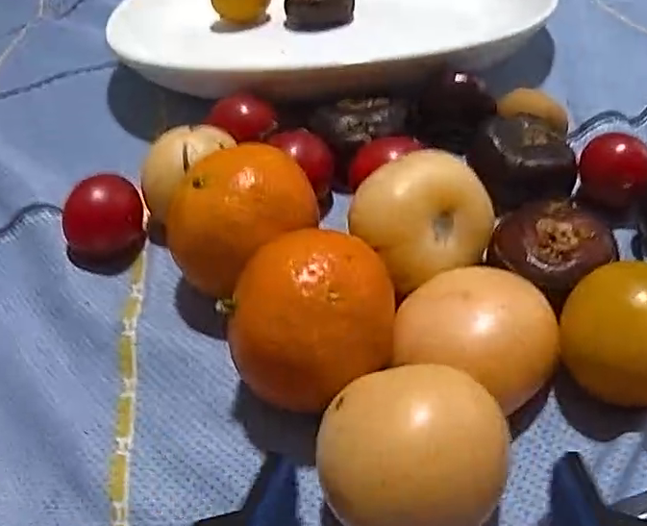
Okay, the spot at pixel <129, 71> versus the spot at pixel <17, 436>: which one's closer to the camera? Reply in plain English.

Pretty sure it's the spot at pixel <17, 436>.

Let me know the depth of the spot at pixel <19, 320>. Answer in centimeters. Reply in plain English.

I'd estimate 19.3 centimeters.

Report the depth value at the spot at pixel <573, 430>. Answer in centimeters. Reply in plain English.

The depth is 13.6 centimeters.

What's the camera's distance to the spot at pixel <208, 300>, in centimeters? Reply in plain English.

The depth is 18.8 centimeters.

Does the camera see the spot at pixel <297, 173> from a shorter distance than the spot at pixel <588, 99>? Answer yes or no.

Yes

